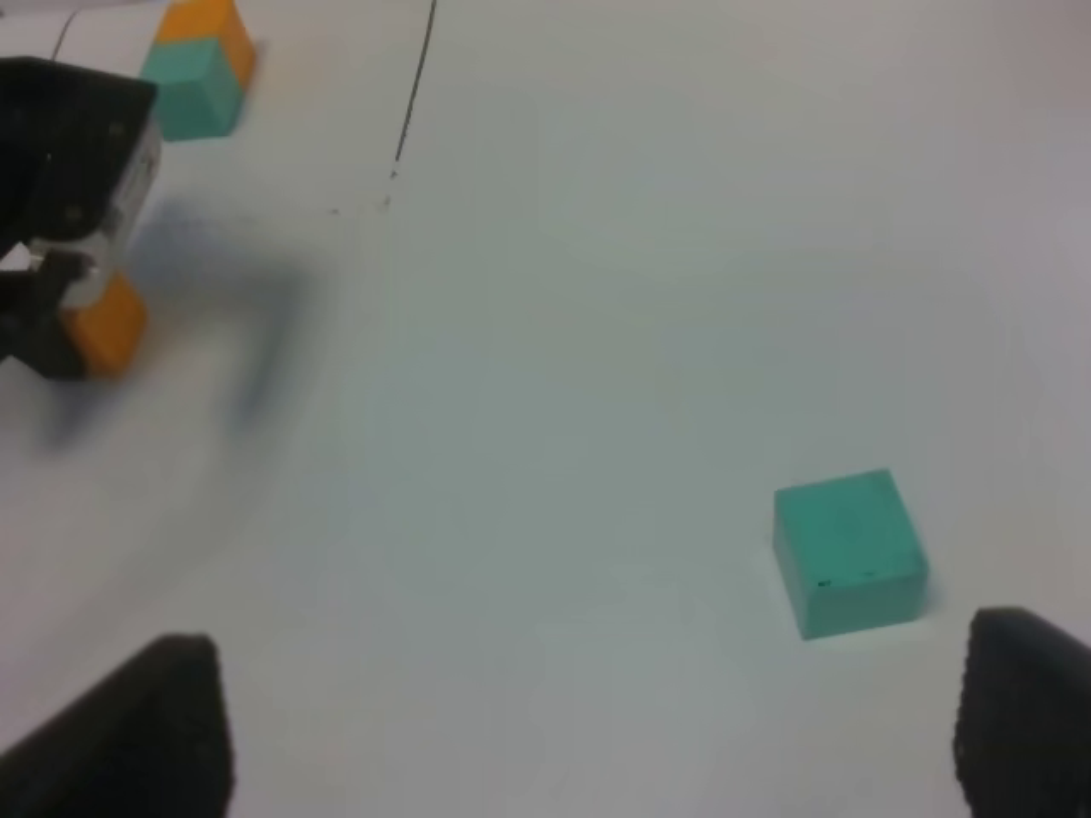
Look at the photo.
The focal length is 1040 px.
Determine whether the framed orange-and-teal template or the orange cube seen at 108,326 is closer to the camera. -> orange cube
Confirm or deny: the teal-green cube seen at 848,553 is wider than 0.078 metres. (yes/no) -> No
Not the pixel distance, the real one: how far is the orange cube seen at 108,326 from the framed orange-and-teal template seen at 196,70, in meters? -> 0.179
